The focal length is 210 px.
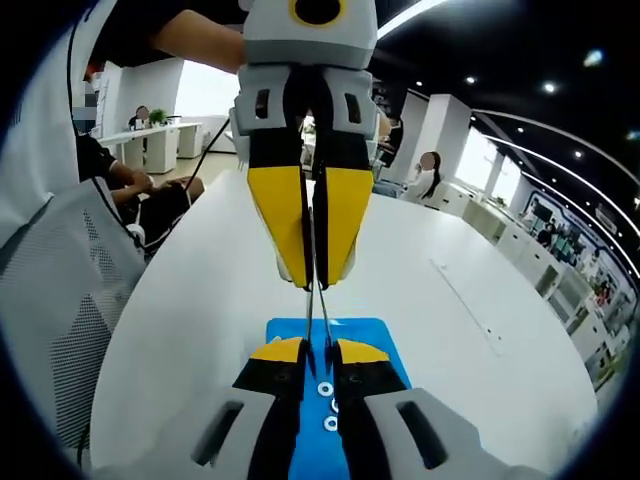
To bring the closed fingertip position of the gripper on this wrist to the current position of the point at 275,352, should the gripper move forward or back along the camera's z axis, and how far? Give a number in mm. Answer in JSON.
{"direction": "back", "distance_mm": 40}

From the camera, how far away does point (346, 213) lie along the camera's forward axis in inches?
3.19

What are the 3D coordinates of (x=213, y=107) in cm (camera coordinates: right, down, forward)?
(-221.9, -282.4, 324.2)

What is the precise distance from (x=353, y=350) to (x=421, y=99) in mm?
5179

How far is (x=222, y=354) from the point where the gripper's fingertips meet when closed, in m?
0.133

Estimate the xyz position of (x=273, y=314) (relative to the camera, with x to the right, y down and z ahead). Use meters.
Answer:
(-0.060, 0.086, 0.248)

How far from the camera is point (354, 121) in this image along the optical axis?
9.4 cm

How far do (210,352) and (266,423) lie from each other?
182 millimetres

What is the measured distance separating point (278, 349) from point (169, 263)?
0.272 meters

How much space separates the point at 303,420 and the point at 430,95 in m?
5.142

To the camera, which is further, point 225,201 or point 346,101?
point 225,201

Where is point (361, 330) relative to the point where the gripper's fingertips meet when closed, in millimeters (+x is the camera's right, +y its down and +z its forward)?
(39, 31, 88)

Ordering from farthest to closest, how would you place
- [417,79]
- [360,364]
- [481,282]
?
[417,79]
[481,282]
[360,364]

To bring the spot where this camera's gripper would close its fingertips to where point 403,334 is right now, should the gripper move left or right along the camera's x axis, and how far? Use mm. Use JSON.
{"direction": "right", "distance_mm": 111}

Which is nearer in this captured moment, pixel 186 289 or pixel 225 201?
pixel 186 289

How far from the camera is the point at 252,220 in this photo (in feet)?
1.396

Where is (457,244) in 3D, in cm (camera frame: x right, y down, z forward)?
(46.8, -0.2, 62.2)

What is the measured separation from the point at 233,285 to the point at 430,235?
589mm

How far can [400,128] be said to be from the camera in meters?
2.222

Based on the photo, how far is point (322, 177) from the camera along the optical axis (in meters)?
0.085

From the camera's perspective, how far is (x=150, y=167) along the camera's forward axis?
7.603 ft

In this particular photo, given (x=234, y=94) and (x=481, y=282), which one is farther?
(x=234, y=94)

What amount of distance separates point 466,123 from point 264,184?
4905mm

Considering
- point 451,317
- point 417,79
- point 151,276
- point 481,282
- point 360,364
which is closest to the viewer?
point 360,364

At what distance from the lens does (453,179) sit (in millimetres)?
3783

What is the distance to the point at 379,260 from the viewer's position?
1.356 ft

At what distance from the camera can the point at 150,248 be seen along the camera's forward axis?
590 millimetres
